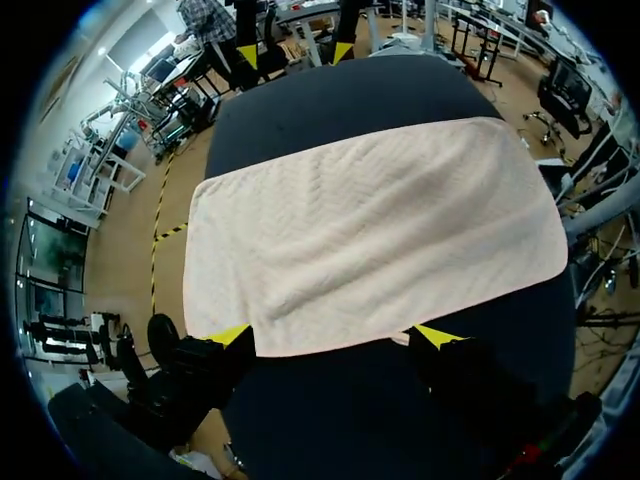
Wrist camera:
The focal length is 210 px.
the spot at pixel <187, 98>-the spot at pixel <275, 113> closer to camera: the spot at pixel <275, 113>
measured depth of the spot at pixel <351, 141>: 319 millimetres
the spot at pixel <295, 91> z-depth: 393 millimetres
